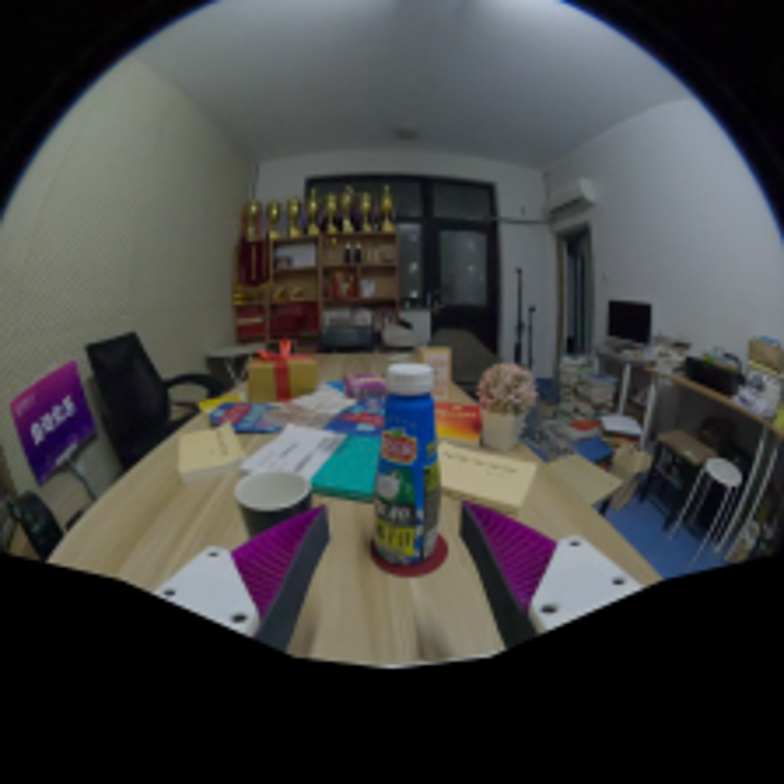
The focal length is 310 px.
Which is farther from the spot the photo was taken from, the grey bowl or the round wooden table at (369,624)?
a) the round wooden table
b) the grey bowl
b

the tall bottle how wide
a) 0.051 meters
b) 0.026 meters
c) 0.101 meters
a

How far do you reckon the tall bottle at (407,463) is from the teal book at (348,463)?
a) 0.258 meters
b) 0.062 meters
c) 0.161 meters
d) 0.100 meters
a

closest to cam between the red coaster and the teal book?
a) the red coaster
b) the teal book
a

